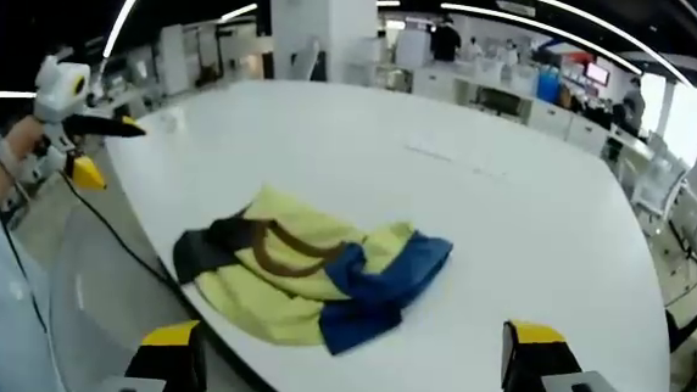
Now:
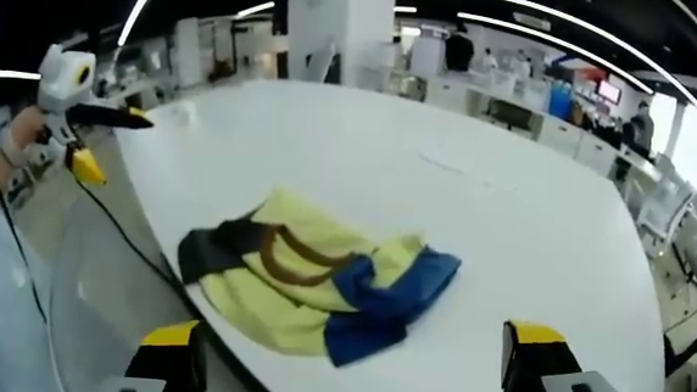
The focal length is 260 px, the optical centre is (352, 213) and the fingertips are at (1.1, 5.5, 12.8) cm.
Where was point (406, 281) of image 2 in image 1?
[397, 266]
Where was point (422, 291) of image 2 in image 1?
[413, 275]
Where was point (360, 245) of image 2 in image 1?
[349, 234]
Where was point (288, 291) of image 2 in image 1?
[281, 284]
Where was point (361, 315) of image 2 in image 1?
[354, 303]
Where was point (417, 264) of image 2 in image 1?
[407, 250]
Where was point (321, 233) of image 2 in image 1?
[310, 225]
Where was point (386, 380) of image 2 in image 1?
[383, 366]
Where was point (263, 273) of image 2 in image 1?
[257, 268]
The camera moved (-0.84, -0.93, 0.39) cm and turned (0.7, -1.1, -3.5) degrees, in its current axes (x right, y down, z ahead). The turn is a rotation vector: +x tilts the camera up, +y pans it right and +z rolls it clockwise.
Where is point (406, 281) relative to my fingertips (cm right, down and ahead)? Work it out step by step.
Same point in image 1: (397, 266)
Lens distortion: small
With the camera's turn undone = (397, 266) rotated by (-0.7, 1.1, 3.5) degrees = (399, 272)
Shift in y = 272 - 281 = -9 px, too small to triangulate
Depth ~ 27.9 cm
Right of the camera ~ 6.1 cm
Down from the camera ~ 7.5 cm
From the fingertips = (right, down, depth) - fingertips = (6.1, 7.5, 27.9) - (1.1, 5.5, 12.8) = (5.0, 2.0, 15.1) cm
Between the fingers? no
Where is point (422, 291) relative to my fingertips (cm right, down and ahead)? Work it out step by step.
Same point in image 1: (413, 275)
Lens distortion: small
With the camera's turn undone = (413, 275) rotated by (-0.7, 1.1, 3.5) degrees = (414, 282)
Shift in y = 282 - 291 = -9 px, too small to triangulate
Depth ~ 26.0 cm
Right of the camera ~ 7.4 cm
Down from the camera ~ 8.3 cm
From the fingertips = (right, down, depth) - fingertips = (7.4, 8.3, 26.0) - (1.1, 5.5, 12.8) = (6.3, 2.8, 13.2) cm
Between the fingers? no
